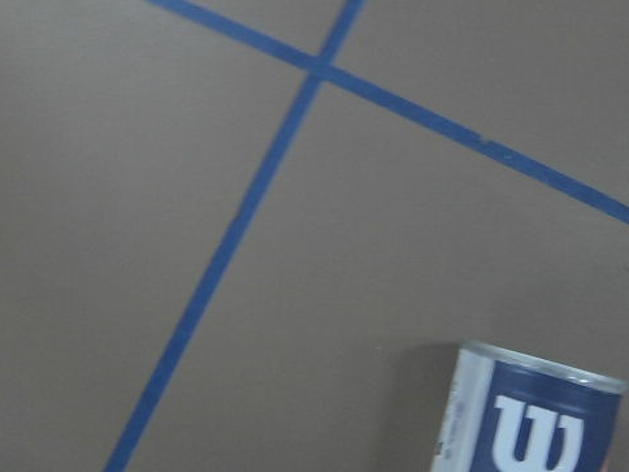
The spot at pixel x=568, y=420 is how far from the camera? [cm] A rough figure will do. 26 centimeters
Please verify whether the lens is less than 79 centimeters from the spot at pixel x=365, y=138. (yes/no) Yes
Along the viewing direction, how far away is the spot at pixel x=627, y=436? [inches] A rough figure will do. 13 inches
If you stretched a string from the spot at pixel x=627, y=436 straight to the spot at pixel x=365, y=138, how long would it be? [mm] 215 millimeters
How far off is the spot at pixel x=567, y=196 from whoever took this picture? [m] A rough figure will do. 0.34 meters
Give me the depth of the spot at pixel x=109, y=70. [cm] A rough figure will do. 35 centimeters
